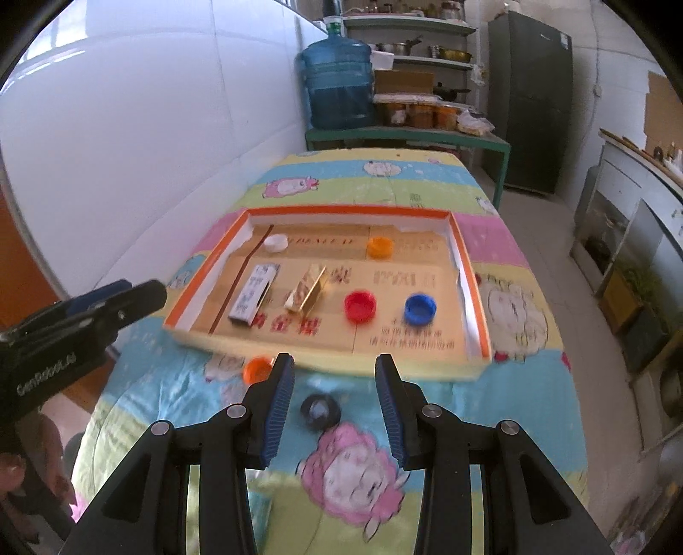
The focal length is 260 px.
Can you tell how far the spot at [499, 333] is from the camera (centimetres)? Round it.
About 22cm.
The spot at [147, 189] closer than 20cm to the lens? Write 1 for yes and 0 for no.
0
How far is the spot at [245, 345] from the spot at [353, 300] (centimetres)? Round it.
Close to 11cm.
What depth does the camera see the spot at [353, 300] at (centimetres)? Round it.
It's 26cm away.
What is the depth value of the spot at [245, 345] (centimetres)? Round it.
I'd estimate 21cm.
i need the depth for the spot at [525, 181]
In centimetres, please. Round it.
That's 153cm.
